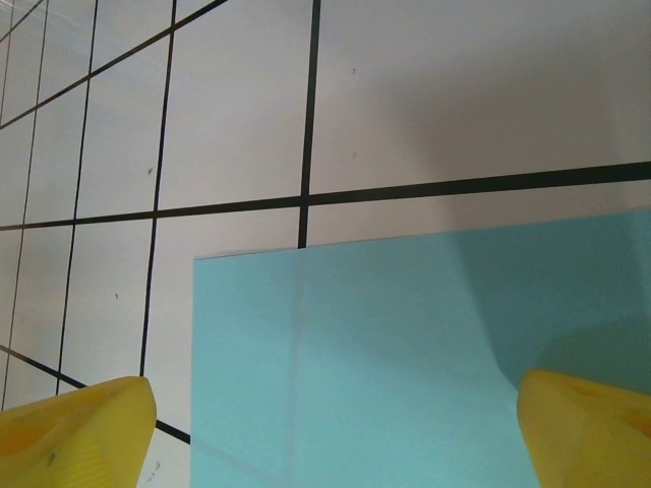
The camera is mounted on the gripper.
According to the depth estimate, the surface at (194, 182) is 186 mm from the camera.
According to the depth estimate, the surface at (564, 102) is 97 mm from the camera.
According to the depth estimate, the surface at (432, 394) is 110 mm from the camera.
